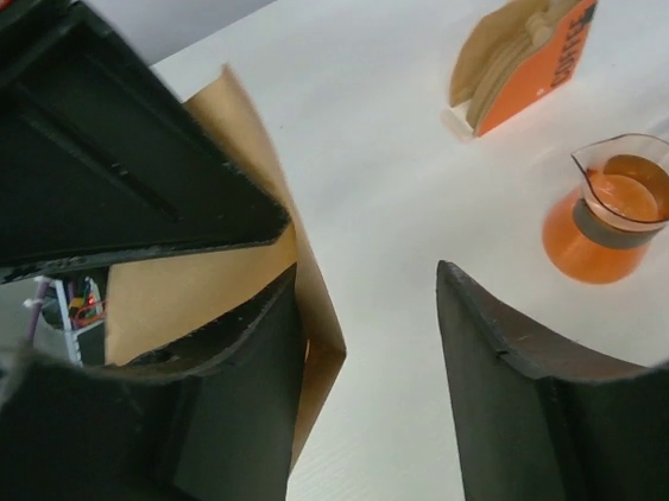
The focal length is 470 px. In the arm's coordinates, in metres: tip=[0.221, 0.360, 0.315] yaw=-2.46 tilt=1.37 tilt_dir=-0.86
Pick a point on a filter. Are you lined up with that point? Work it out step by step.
Filter: at (234, 276)
Spot straight below the gripper: (425, 389)
Error right in the image ≈ -0.041 m
Error up in the image ≈ -0.003 m
Image right, in the arm's axes = (cos(yaw), sin(yaw)) = (cos(-2.46), sin(-2.46)) = (-0.777, -0.630)
Image up, in the arm's axes = (-sin(yaw), cos(yaw)) = (0.630, -0.777)
Move = error right × image right + error up × image up = -0.041 × (-0.777, -0.630) + (-0.003) × (0.630, -0.777) = (0.030, 0.028) m
Goal = tip + move = (0.221, 0.360) + (0.030, 0.028) = (0.251, 0.388) m
Length of the move = √(0.030² + 0.028²) = 0.041 m
Lined up (within 0.02 m)? 0.041 ≥ 0.02, so no
